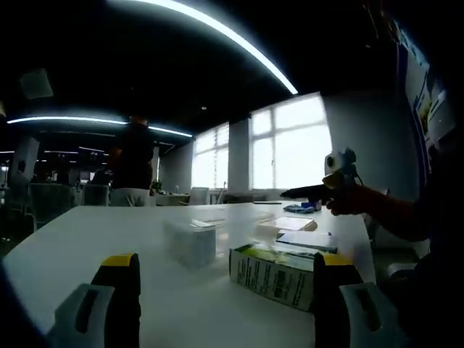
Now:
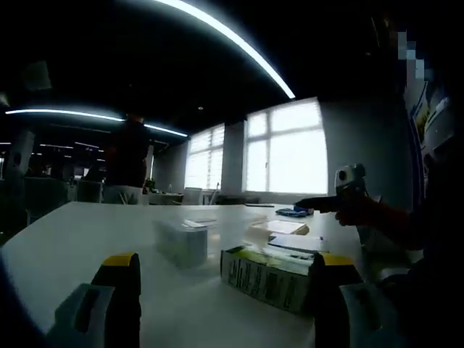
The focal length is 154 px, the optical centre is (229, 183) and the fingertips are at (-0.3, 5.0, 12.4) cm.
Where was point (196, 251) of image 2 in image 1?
[204, 251]
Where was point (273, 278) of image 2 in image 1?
[282, 275]
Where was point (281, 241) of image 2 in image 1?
[289, 237]
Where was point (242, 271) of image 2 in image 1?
[251, 269]
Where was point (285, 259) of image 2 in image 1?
[293, 256]
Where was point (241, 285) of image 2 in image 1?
[249, 283]
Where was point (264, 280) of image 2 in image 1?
[272, 278]
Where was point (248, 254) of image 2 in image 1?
[256, 252]
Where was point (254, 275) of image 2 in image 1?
[262, 273]
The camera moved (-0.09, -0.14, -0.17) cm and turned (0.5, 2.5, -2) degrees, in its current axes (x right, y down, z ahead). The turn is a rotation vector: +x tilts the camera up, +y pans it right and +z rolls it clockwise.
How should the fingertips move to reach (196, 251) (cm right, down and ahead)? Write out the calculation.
Same point in image 1: (204, 251)
Lens distortion: small
With the camera's turn undone = (204, 251) rotated by (-0.5, -2.5, 2) degrees = (195, 252)
Shift in x = 195 - 196 = -1 px, too small to triangulate
Depth by eye: about 23.2 cm
Right of the camera: about -5.6 cm
Down from the camera: about 11.3 cm
From the fingertips = (right, down, depth) - fingertips = (-5.6, 11.3, 23.2) - (-0.3, 5.0, 12.4) = (-5.3, 6.3, 10.8) cm
Between the fingers? no
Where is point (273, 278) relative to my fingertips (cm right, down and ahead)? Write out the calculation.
Same point in image 1: (282, 275)
Lens distortion: too large to triangulate
Depth by eye: about 13.5 cm
Right of the camera: about 4.6 cm
Down from the camera: about 9.9 cm
From the fingertips = (right, down, depth) - fingertips = (4.6, 9.9, 13.5) - (-0.3, 5.0, 12.4) = (4.9, 4.9, 1.1) cm
Between the fingers? no
